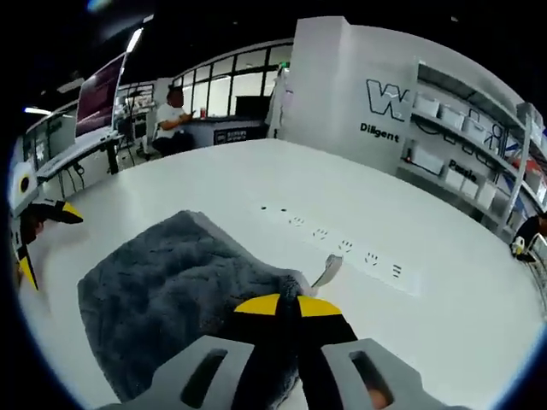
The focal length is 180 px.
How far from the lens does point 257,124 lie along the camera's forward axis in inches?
86.59

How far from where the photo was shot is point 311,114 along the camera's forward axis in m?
2.120

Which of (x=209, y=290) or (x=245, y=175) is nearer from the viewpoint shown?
(x=209, y=290)

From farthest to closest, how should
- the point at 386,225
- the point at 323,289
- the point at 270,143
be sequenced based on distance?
the point at 270,143
the point at 386,225
the point at 323,289

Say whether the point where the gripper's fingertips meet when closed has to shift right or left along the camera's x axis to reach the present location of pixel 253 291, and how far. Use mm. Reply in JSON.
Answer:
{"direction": "left", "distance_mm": 31}

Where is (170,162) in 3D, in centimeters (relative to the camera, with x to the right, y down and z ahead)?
(-34.5, -15.9, 47.4)

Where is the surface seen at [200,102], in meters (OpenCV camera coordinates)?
(-2.320, -3.173, 4.119)

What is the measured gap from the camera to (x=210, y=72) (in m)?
3.516

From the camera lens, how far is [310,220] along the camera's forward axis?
0.293 metres

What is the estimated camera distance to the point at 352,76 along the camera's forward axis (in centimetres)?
170.8

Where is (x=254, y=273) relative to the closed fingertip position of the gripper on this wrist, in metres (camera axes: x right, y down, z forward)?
(-0.031, -0.011, 0.000)

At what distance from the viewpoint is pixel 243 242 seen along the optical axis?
23.0 cm

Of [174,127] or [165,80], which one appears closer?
[174,127]

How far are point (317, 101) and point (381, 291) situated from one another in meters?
2.416

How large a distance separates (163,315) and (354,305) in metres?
0.176

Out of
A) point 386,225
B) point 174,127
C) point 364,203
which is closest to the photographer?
point 386,225

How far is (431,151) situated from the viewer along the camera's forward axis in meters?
1.538

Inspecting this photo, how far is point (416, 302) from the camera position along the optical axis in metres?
0.162

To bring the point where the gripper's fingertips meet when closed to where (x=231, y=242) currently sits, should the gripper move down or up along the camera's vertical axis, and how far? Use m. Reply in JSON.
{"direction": "up", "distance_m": 0.029}

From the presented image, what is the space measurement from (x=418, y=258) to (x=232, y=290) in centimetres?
29.0

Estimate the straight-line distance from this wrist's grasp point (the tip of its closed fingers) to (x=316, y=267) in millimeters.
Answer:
87

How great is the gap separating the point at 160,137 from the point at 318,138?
2029 mm

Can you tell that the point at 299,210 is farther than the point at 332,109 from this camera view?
No

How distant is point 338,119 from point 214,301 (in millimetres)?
2452

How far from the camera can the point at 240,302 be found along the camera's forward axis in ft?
0.363

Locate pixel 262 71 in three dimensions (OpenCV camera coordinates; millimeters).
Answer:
(-379, -2869, 2822)

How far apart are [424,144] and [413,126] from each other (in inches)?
9.96
